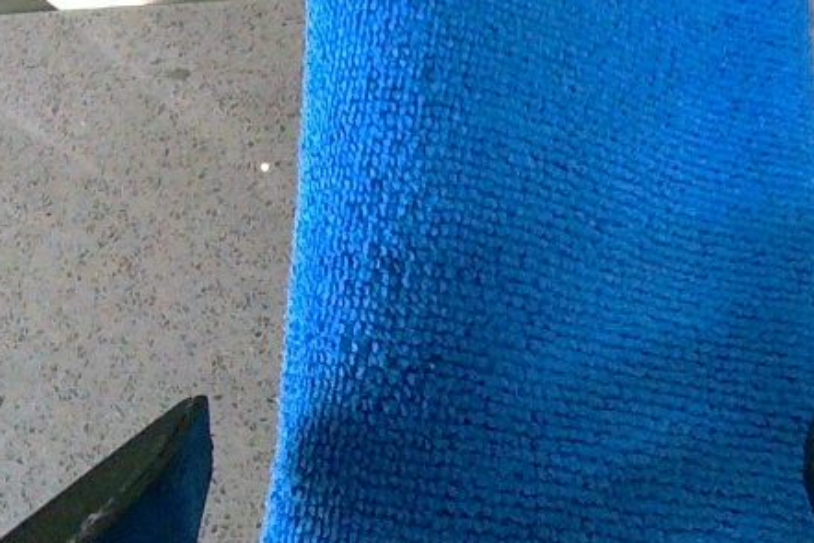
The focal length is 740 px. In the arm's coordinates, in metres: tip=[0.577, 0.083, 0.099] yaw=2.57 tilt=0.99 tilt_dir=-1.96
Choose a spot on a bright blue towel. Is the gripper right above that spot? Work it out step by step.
Bright blue towel: pixel (564, 328)
Going straight down, the gripper lands at: (499, 428)
Error right in the picture ≈ 0.009 m
Error up in the picture ≈ 0.016 m
Picture right, in the arm's axes = (cos(yaw), sin(yaw)) = (cos(2.57), sin(2.57)) = (-0.841, 0.541)
Picture up, in the arm's axes = (-sin(yaw), cos(yaw)) = (-0.541, -0.841)
Move = error right × picture right + error up × picture up = 0.009 × (-0.841, 0.541) + 0.016 × (-0.541, -0.841) = (-0.016, -0.009) m
New position = tip + move = (0.577, 0.083) + (-0.016, -0.009) = (0.561, 0.074) m
Length of the move = √((-0.016)² + (-0.009)²) = 0.018 m
Lined up (within 0.02 m)? 0.018 < 0.02, so yes
